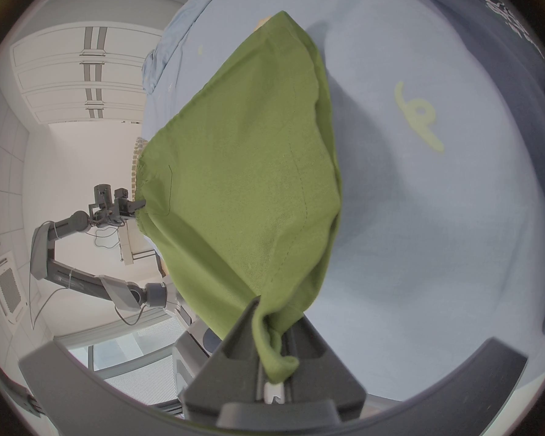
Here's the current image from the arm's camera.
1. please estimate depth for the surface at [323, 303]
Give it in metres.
0.119
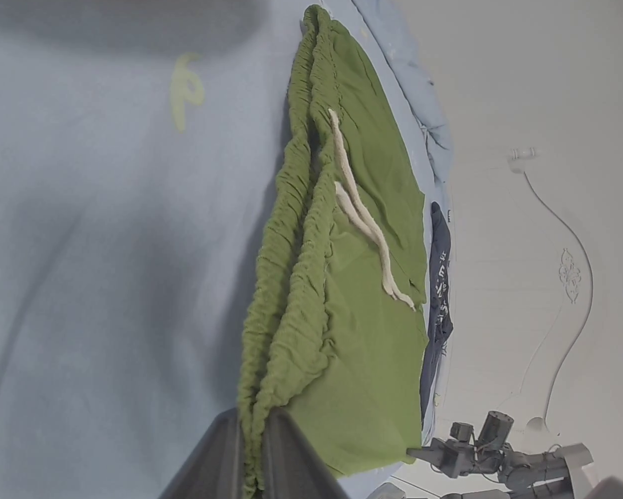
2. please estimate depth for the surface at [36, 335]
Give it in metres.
0.053
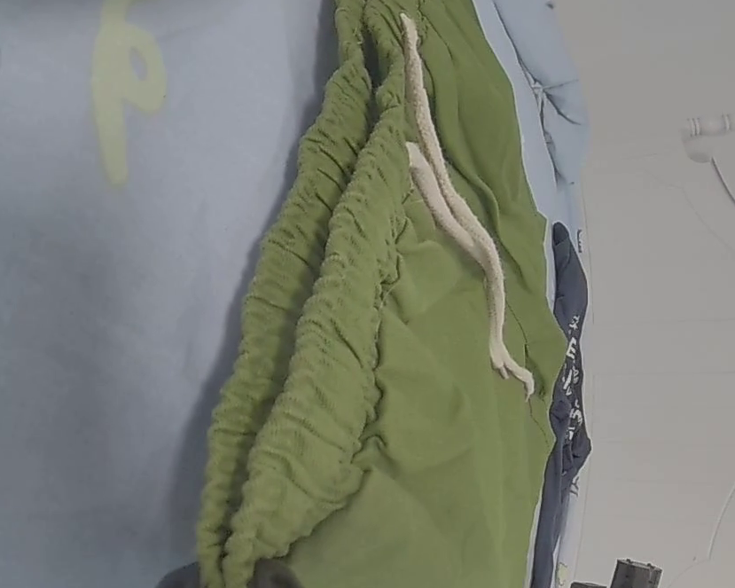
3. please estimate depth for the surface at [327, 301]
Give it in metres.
0.113
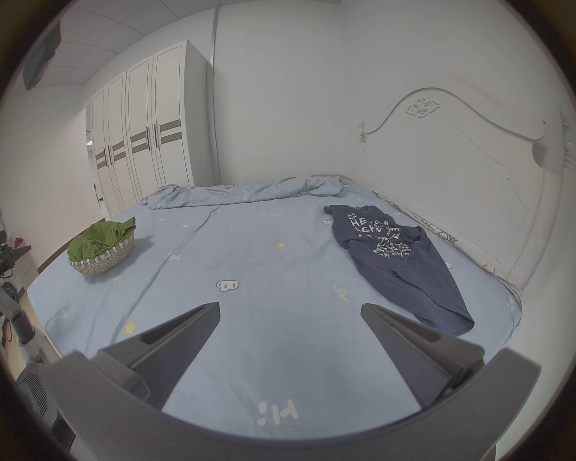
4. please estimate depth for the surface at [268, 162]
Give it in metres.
1.757
